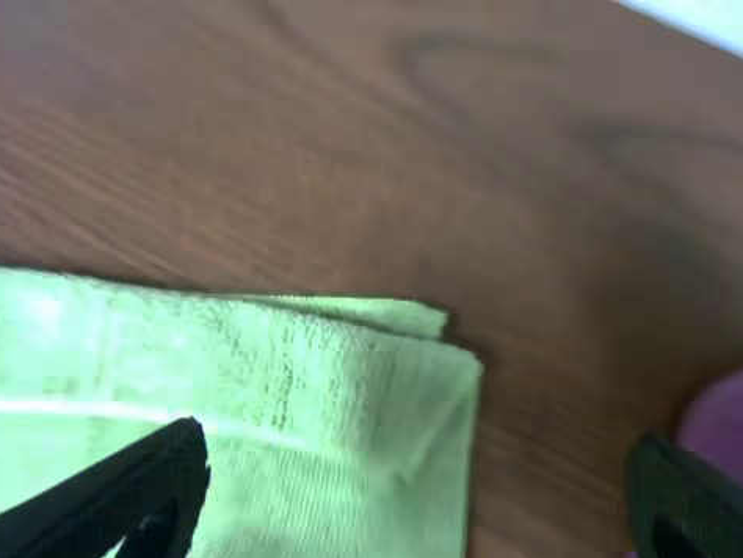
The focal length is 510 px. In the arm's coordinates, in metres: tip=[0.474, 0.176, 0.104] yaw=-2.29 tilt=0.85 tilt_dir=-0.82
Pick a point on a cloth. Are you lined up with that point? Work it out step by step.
Cloth: at (326, 389)
Spot straight below the gripper: (380, 484)
Gap right in the image ~ -0.023 m
Gap up in the image ~ 0.032 m
Image right, in the arm's axes = (cos(yaw), sin(yaw)) = (cos(-2.29), sin(-2.29)) = (-0.659, -0.752)
Image up, in the arm's axes = (-sin(yaw), cos(yaw)) = (0.752, -0.659)
Move = gap right * image right + gap up * image up = -0.023 * (-0.659, -0.752) + 0.032 * (0.752, -0.659) = (0.039, -0.004) m
New position = tip + move = (0.474, 0.176) + (0.039, -0.004) = (0.513, 0.172) m
Distance to move = sqrt(0.039**2 + (-0.004)**2) = 0.039 m
Lined up (within 0.02 m)? 0.039 >= 0.02, so no
